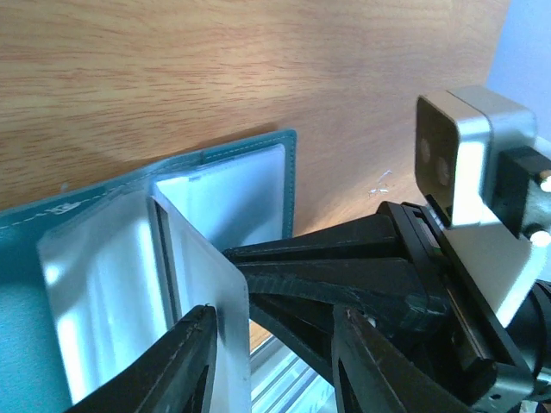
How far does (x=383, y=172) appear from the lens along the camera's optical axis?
308 mm

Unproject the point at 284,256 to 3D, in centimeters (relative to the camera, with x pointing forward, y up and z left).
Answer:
(14.9, -2.2, -0.4)

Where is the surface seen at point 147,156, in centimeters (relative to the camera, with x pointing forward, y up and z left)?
(12.0, 1.8, 4.6)

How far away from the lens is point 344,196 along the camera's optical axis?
26.0cm

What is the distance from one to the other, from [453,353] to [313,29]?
156 millimetres

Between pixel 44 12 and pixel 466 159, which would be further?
pixel 466 159

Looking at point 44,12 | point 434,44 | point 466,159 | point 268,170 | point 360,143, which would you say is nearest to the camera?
point 44,12

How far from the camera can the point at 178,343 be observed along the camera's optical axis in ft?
0.231

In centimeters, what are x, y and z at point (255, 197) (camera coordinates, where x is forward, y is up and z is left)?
(15.9, 0.4, 0.9)

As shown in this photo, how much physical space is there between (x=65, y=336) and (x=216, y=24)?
0.396ft

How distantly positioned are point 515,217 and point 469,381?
0.056 metres

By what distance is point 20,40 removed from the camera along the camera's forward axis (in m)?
0.083

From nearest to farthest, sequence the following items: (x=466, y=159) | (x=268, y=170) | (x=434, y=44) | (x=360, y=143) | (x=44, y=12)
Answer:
(x=44, y=12)
(x=466, y=159)
(x=268, y=170)
(x=360, y=143)
(x=434, y=44)

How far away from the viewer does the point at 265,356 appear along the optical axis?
0.246 metres

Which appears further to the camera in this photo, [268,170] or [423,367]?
[268,170]

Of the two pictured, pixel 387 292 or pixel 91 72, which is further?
pixel 387 292

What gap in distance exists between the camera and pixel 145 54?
0.355ft

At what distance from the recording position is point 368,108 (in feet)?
0.804

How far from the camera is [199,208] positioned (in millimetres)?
134

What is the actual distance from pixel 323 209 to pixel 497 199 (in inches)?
5.47

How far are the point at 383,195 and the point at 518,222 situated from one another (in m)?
0.228

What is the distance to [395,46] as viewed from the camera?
24.7 cm

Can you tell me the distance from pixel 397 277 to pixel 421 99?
6.9 centimetres
